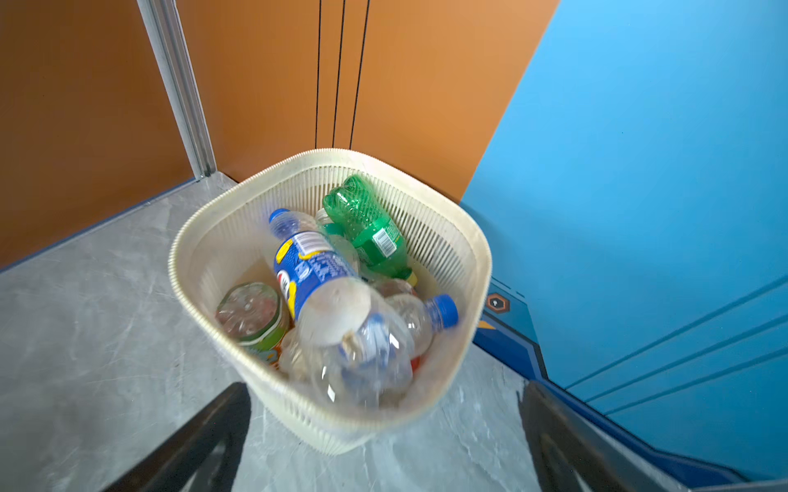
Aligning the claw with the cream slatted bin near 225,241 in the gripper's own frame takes 15cm to the left and 4cm down.
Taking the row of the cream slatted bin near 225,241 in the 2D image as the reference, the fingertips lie below it.
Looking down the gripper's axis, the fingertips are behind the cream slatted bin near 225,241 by 18cm.
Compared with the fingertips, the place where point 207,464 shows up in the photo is lower.
